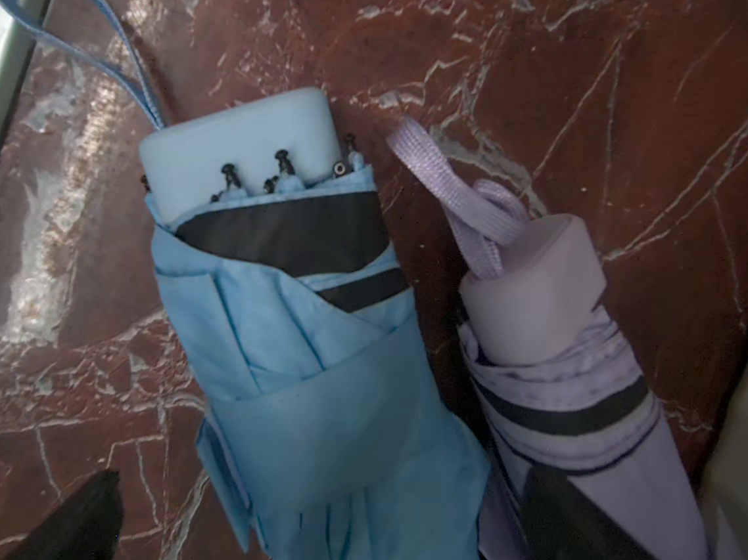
In a horizontally mirrored copy of this shot, the lilac umbrella at (564, 384) sits on which side of the folded light blue umbrella at (320, 397), right or left?
A. right
B. left

B.

Which way, right or left in the camera view, would the lilac umbrella at (564, 384) need to slide to close the horizontal gap with the folded light blue umbrella at (320, 397)?
A. left
B. right

A.

